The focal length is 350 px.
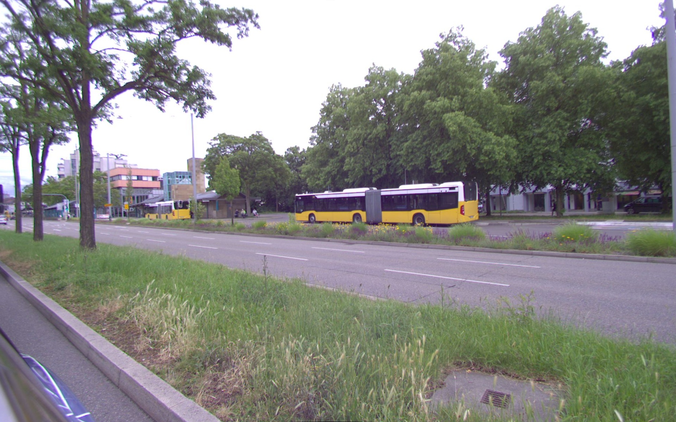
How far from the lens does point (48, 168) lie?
58.2 feet

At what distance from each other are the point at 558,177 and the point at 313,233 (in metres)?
18.0

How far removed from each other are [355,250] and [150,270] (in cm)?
870

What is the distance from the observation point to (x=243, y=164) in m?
52.8

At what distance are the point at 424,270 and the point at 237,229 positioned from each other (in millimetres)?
19970

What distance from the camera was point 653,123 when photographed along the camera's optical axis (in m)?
25.1

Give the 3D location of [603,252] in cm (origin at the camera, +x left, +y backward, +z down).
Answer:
(-861, -1118, 133)

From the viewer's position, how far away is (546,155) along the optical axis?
25.4 metres

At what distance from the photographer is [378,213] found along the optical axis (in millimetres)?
28107

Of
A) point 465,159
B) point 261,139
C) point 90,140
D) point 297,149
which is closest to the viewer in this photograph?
point 90,140

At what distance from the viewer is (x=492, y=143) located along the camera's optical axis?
23.6 meters

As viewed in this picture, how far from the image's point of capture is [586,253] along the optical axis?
11337 millimetres

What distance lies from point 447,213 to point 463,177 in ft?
20.9

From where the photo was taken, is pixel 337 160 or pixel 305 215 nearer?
pixel 305 215

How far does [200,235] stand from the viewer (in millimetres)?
26383

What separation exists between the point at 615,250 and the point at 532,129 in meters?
17.8

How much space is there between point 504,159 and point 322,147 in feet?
61.7

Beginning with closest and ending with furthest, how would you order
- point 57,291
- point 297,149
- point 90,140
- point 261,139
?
point 57,291 < point 90,140 < point 261,139 < point 297,149

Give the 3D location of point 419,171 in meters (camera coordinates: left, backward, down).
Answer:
(-7.89, -31.79, -3.42)

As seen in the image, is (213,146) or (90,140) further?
(213,146)

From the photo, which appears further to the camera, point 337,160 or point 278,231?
point 337,160

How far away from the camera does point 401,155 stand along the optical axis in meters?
31.2

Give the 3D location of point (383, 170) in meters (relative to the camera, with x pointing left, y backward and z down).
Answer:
(-4.63, -31.79, -3.44)
